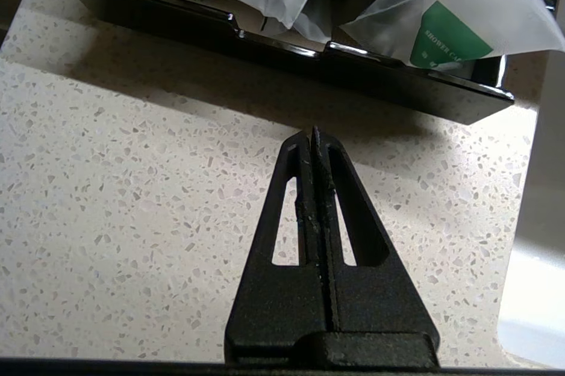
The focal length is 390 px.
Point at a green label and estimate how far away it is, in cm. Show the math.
Pixel: (456, 21)
Opposite edges: (426, 68), (464, 24)
Span in the image = sqrt((464 - 426)^2 + (68 - 24)^2) = 58 px
Actual span: about 2.2 cm
Distance from the camera = focal length * actual span / span in the image = 390 * 2.2 / 58 = 14.8 cm
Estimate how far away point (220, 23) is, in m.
0.179
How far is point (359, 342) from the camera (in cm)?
6.4
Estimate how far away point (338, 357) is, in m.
0.062
